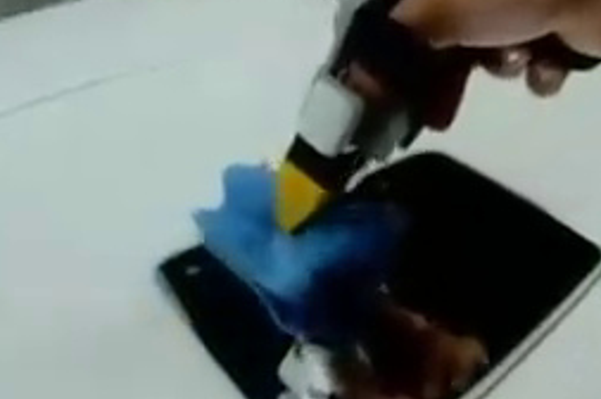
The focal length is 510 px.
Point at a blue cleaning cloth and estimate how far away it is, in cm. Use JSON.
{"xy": [314, 276], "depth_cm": 25.0}
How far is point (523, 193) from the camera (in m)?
0.35
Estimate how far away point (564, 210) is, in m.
0.33
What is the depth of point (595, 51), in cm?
16.7
